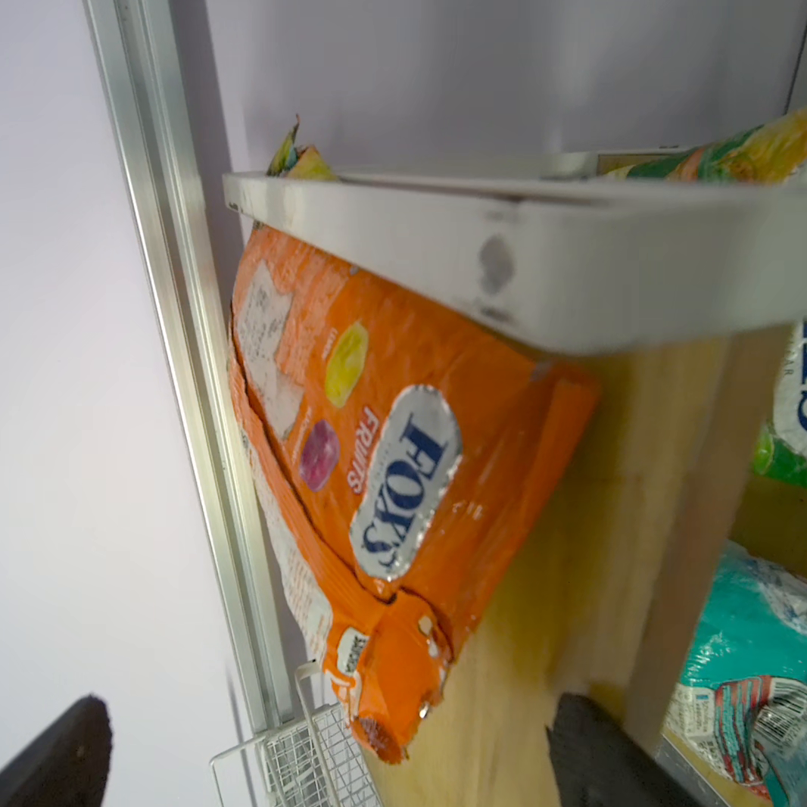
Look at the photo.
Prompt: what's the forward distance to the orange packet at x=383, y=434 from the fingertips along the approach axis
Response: approx. 18 millimeters

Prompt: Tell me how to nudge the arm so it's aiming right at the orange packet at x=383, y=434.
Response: right by 11 millimeters, up by 47 millimeters

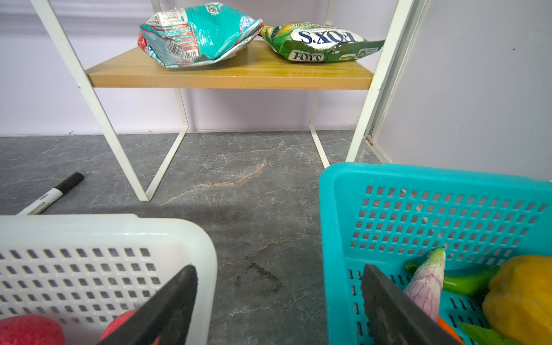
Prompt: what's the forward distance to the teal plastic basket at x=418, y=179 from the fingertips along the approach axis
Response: approx. 93 millimeters

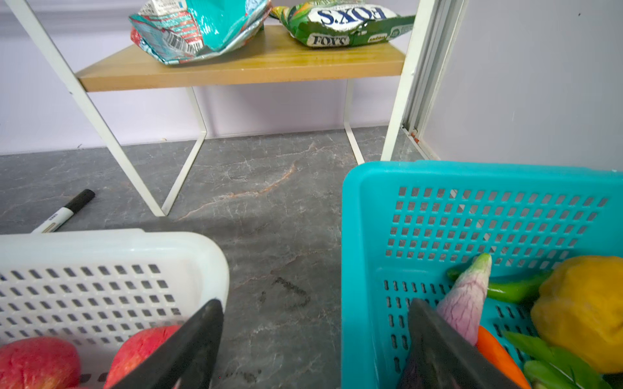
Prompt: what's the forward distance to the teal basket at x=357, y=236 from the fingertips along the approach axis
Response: approx. 46 millimeters

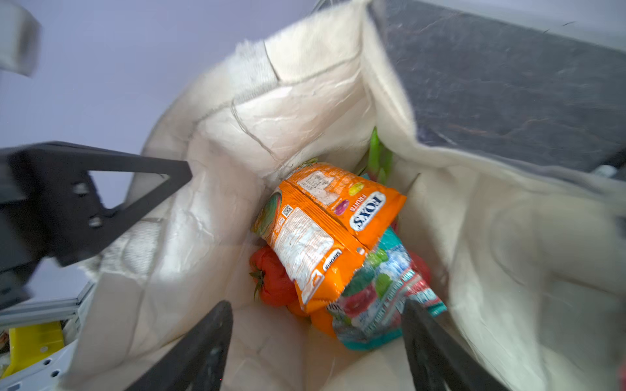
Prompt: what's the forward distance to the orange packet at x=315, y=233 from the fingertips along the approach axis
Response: approx. 113 millimeters

